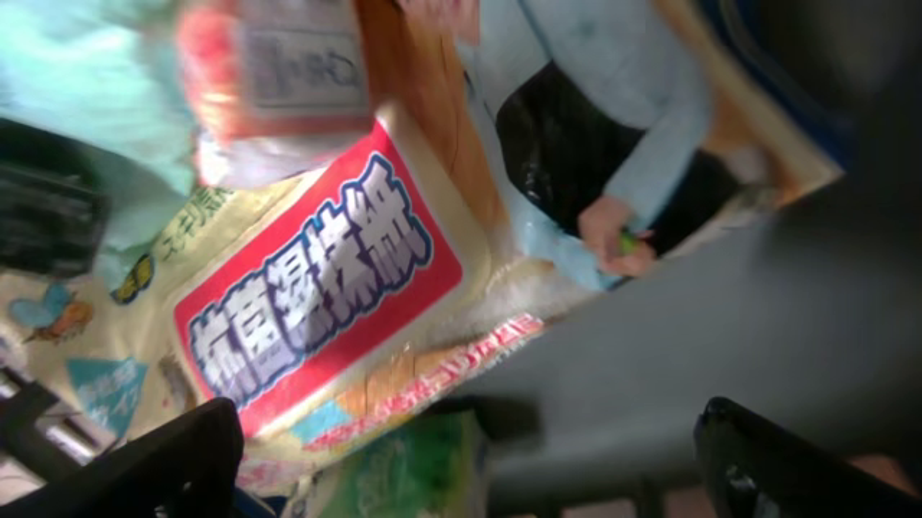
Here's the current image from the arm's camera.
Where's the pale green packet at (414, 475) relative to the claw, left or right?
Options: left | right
left
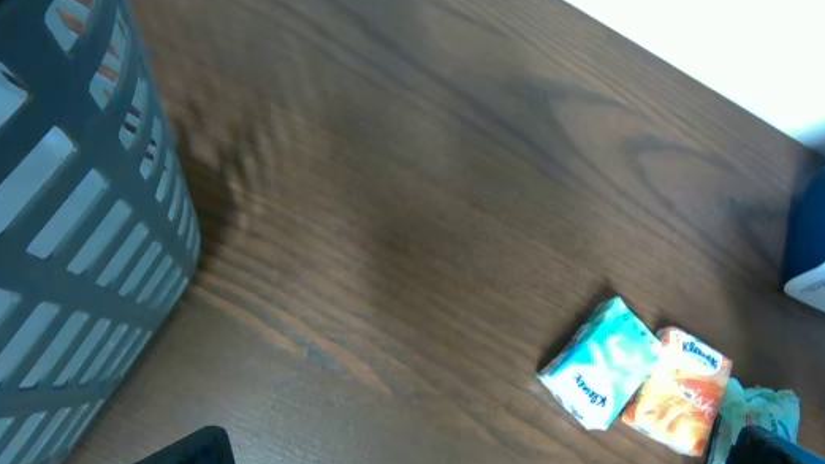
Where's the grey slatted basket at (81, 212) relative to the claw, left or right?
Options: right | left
left
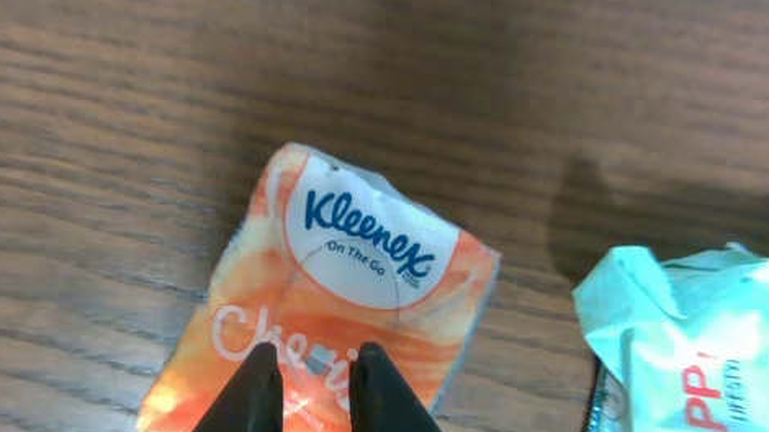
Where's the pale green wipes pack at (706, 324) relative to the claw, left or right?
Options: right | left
right
